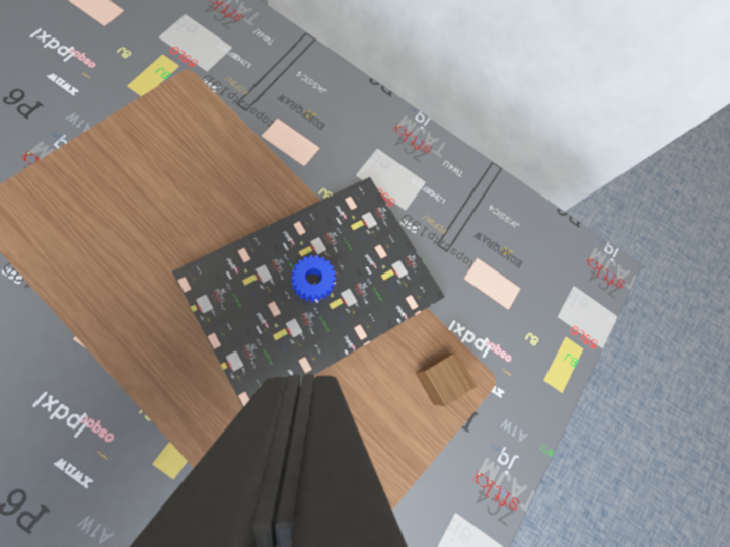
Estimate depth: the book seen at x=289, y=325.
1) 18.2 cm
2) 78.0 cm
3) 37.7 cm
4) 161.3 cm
3
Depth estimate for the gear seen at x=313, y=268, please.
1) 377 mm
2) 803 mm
1
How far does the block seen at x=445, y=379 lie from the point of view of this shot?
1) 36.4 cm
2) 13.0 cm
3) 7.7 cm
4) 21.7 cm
1
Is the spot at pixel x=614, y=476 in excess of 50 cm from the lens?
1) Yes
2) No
1
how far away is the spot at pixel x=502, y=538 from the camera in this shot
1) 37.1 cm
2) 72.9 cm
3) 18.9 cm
1
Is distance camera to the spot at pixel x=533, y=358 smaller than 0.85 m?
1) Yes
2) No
1
